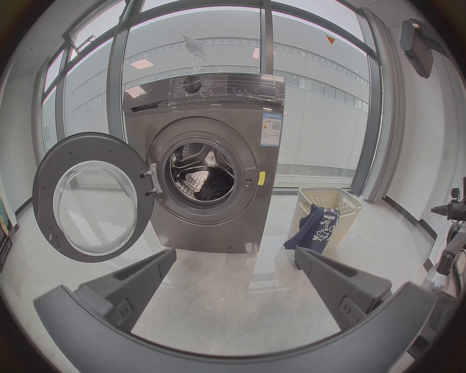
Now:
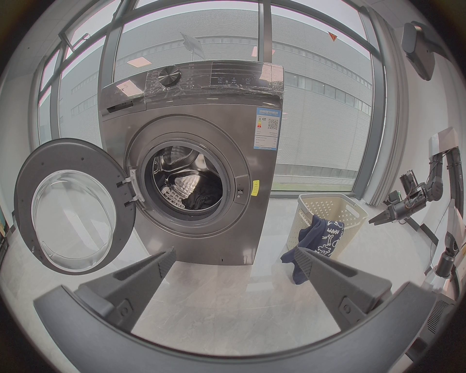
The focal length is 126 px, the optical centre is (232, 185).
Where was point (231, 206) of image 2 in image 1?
[241, 194]
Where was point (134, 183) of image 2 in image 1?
[154, 176]
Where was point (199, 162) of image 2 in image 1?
[209, 159]
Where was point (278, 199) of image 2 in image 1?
[280, 195]
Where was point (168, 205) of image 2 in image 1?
[182, 196]
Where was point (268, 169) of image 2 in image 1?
[272, 163]
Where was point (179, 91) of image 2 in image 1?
[200, 97]
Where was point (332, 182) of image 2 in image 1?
[331, 179]
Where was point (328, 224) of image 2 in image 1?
[325, 210]
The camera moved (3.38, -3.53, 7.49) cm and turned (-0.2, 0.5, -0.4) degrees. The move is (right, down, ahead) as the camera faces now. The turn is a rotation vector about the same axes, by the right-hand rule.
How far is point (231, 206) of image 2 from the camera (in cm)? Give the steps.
Same point in image 1: (241, 194)
Lens distortion: small
Corrected for the turn = (241, 194) rotated by (0.2, -0.5, 0.4) degrees = (240, 194)
Disparity in y = 194 − 206 = -12 px
Pixels from centre = 194 − 185 = 9 px
Depth = (focal length × move down − pixels from centre × move ahead) ÷ disparity = (126 × (-3.53) − 9 × 7.49) ÷ (-12) = (-444.78 − 67.41) ÷ (-12) = -512.19 ÷ (-12) = 42.7 cm
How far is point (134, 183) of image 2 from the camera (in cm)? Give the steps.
Same point in image 1: (154, 176)
Lens distortion: too large to triangulate
Estimated depth ≈ 39.6 cm
